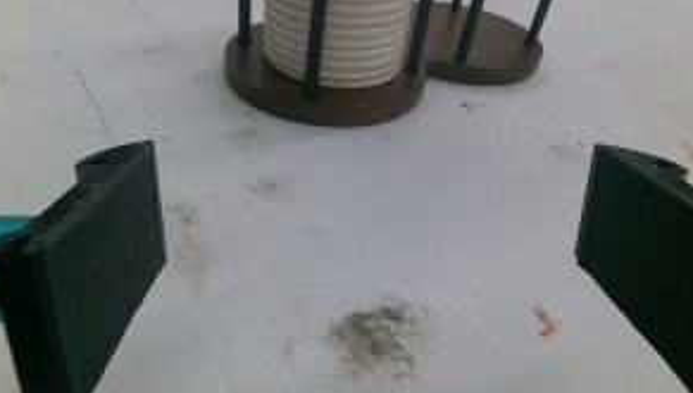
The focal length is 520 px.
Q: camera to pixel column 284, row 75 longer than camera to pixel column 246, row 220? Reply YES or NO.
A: YES.
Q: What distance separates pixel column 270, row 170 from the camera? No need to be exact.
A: Around 207 mm.
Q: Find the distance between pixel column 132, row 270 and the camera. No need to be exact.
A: Around 87 mm.
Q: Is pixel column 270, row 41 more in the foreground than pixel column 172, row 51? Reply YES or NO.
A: YES.
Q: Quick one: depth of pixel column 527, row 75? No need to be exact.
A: Around 306 mm.
